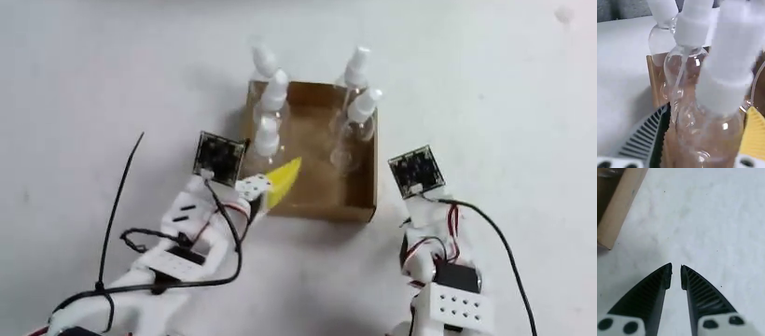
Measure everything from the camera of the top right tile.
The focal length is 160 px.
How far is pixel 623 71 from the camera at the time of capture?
277mm

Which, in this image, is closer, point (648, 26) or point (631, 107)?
point (631, 107)

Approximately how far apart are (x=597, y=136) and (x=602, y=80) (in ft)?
0.334

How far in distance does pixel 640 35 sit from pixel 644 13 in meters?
0.085

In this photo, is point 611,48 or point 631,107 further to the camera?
point 611,48

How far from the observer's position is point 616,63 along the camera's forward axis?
29.5 cm

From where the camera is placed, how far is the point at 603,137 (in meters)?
0.190

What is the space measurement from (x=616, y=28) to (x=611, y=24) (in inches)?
1.23

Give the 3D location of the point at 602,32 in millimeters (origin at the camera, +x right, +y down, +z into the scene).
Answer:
(-188, -124, 385)

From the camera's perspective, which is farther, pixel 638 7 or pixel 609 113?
pixel 638 7

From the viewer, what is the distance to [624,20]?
1.398 feet

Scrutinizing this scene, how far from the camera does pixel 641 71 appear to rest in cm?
27.5

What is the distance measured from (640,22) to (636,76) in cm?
21.4

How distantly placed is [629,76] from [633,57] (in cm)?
5.5

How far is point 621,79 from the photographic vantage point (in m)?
0.261

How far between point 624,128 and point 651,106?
0.146ft

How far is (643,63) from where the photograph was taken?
0.293 meters

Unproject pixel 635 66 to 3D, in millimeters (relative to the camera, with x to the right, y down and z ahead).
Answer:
(-82, -31, 285)

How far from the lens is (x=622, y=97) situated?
23.3 centimetres

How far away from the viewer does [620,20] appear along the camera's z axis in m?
0.426

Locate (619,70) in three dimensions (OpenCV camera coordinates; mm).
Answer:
(-108, -24, 279)
